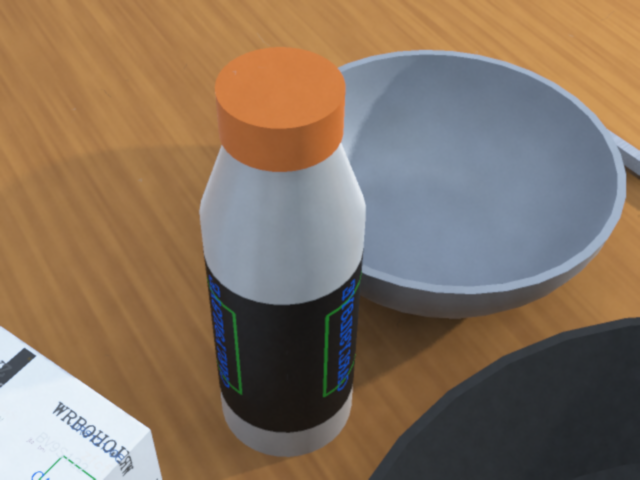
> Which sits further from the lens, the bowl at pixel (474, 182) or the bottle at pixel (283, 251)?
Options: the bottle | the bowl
the bowl
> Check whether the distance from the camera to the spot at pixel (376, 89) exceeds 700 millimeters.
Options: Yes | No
No
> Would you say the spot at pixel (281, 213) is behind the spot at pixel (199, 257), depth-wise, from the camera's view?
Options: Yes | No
No
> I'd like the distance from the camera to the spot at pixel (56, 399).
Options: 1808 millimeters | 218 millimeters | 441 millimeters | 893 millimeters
218 millimeters
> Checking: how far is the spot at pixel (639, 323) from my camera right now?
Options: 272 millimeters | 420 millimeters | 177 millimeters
272 millimeters
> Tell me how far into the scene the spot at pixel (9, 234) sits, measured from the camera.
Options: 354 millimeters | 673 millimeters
354 millimeters
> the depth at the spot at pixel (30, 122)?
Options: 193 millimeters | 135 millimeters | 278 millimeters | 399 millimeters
399 millimeters
